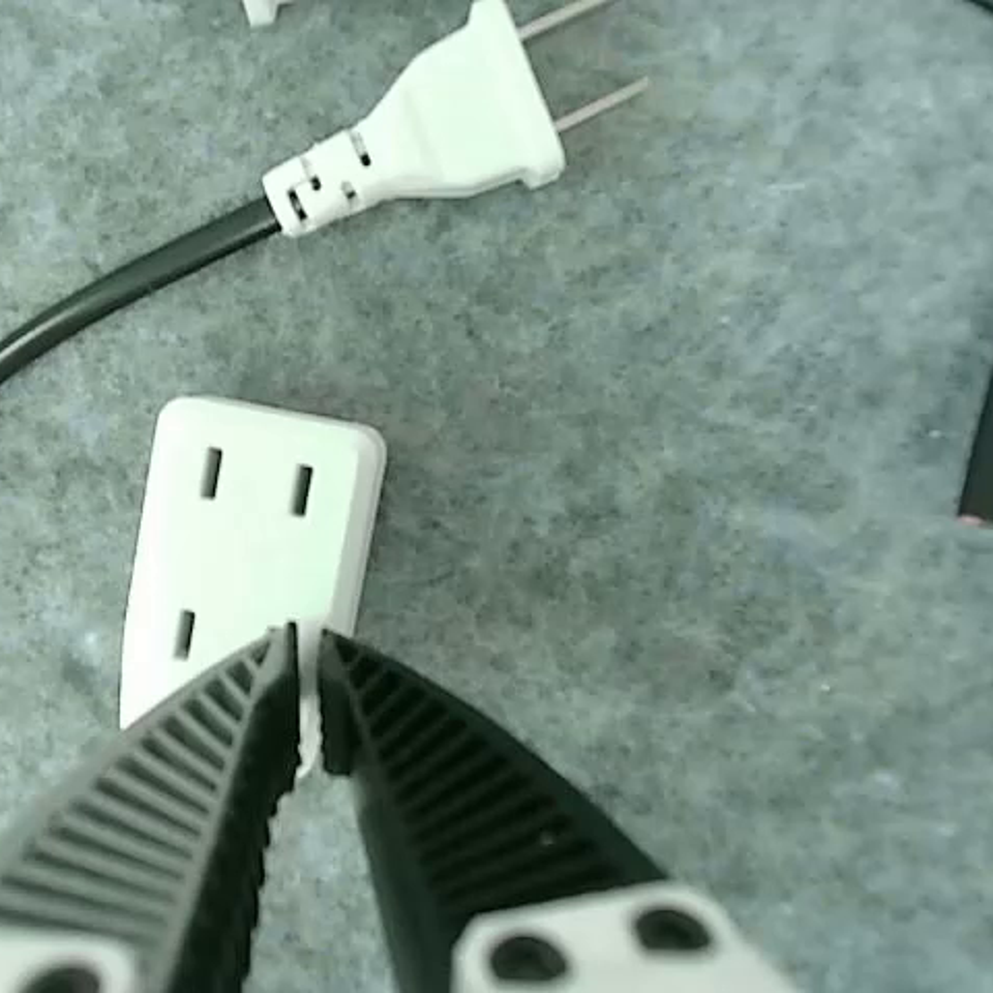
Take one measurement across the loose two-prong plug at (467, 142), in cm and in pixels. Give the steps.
Physical size ≈ 2.0 cm
Endpoints: (406, 69), (503, 185)
Size in pixels = √((503 − 406)² + (185 − 69)²) = 151 px
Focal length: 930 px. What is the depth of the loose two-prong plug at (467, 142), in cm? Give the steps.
Distance from the camera = focal length × physical size ÷ size in pixels = 930 × 2.0 ÷ 151 = 12.3 cm
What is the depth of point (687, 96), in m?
0.132
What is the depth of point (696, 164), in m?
0.132
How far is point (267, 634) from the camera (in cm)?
12.2
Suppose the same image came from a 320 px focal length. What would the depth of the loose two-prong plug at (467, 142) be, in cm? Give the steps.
Distance from the camera = focal length × physical size ÷ size in pixels = 320 × 2.0 ÷ 151 = 4.2 cm
